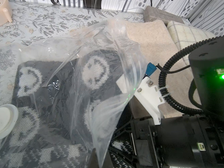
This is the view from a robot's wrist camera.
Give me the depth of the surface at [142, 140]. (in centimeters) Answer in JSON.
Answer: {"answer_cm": 13.8}
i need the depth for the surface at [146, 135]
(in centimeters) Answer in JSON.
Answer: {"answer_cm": 13.8}
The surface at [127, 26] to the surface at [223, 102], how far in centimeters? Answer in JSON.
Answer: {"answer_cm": 31.7}
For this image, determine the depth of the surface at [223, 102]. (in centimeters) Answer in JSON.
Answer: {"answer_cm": 10.7}
